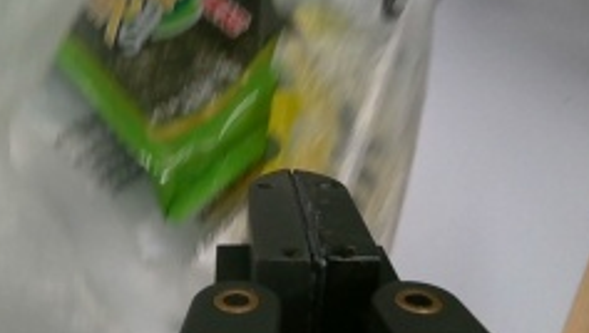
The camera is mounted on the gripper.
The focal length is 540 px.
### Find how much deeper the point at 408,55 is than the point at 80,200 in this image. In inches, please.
3.4 inches.

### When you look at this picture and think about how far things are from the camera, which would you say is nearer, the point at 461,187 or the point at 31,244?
The point at 31,244.

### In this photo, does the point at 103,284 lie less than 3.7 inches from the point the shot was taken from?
No.

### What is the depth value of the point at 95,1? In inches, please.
7.3 inches.

